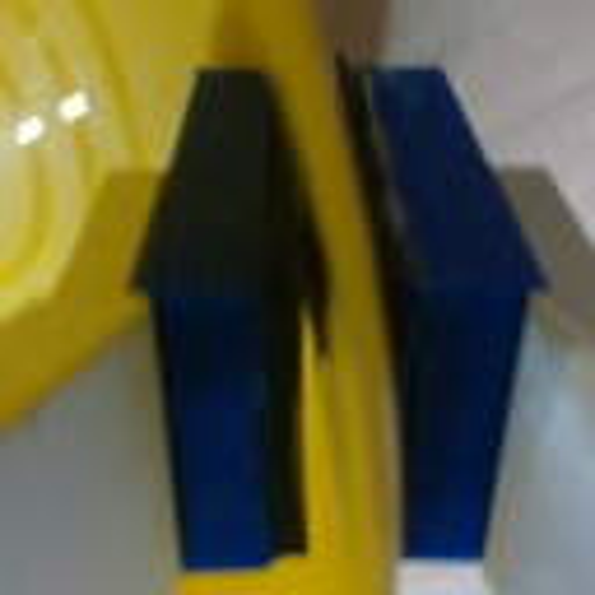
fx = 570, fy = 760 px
Tell me the distance between the camera and the spot at (550, 25).
(a) 6.2 centimeters
(b) 3.4 centimeters
(c) 11.4 centimeters
Answer: c
Tell me the distance between the camera and the spot at (462, 67).
(a) 7.5 centimeters
(b) 18.6 centimeters
(c) 11.8 centimeters
(d) 4.7 centimeters
Answer: c
Tell me the distance between the camera and the spot at (532, 30).
(a) 26.2 centimeters
(b) 11.4 centimeters
(c) 17.3 centimeters
Answer: b
Tell me the distance between the camera and the spot at (425, 39).
(a) 74.4 centimeters
(b) 11.6 centimeters
(c) 40.0 centimeters
(d) 21.5 centimeters
Answer: b
Could you work out the distance between the spot at (532, 30) and the spot at (425, 39)? Answer in centimetres.
Answer: 2.1 centimeters.
